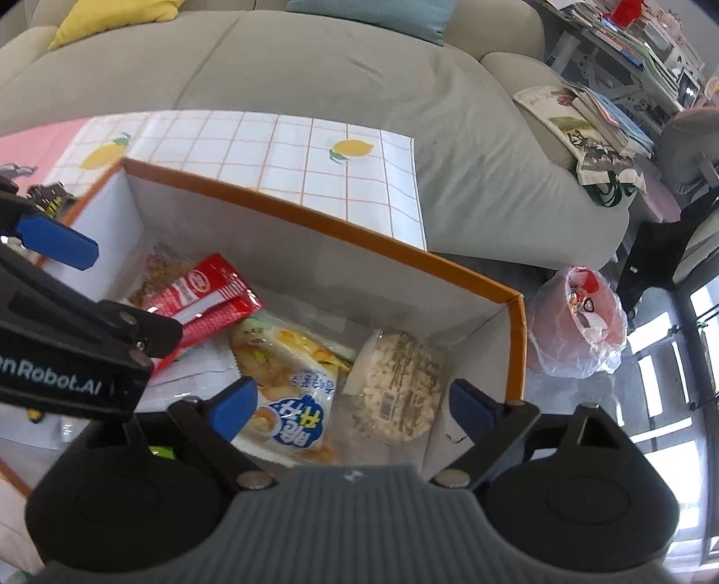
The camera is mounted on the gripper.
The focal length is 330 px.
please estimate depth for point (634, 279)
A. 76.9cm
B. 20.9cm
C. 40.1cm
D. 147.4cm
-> A
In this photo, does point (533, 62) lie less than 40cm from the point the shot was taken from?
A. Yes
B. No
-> B
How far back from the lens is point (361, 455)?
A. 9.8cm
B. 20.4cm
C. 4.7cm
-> B
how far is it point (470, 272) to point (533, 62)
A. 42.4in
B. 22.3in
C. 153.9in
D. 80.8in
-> A
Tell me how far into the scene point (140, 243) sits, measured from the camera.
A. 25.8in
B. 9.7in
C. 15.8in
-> B
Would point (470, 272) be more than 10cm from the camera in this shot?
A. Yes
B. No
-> A
